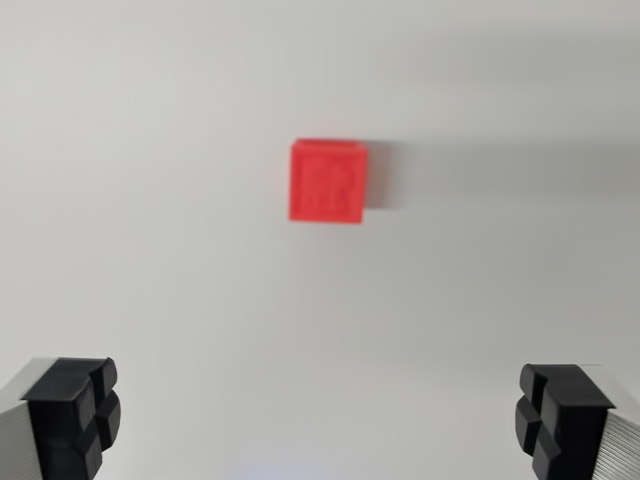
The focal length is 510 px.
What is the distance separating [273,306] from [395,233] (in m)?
0.12

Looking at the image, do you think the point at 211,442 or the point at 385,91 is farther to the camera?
the point at 211,442

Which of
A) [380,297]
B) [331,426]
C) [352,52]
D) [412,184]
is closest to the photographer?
[352,52]

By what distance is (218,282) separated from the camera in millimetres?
431

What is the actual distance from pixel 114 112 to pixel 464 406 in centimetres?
38.8

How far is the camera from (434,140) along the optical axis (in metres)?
0.40

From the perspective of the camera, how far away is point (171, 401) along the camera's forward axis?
46.3cm

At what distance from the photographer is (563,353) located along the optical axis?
0.45 metres

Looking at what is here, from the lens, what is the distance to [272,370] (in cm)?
45.4

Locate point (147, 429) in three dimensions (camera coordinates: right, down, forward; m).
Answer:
(-0.167, 0.174, 0.471)

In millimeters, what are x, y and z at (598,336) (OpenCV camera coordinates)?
(234, 82, 441)

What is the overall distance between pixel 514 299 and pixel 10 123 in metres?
0.43

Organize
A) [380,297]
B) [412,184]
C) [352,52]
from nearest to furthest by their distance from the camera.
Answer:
[352,52] < [412,184] < [380,297]

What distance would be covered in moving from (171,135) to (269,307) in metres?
0.16

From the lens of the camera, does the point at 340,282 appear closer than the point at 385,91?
No

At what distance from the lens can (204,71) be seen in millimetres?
384

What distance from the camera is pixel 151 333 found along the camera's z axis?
44.5 centimetres

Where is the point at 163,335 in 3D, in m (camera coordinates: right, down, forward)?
(-0.144, 0.082, 0.445)

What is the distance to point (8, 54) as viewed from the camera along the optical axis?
38.3cm

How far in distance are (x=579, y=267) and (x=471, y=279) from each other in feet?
0.29

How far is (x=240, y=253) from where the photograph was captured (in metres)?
0.42

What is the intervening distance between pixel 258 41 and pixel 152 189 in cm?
14.3

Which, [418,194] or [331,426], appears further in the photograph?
[331,426]
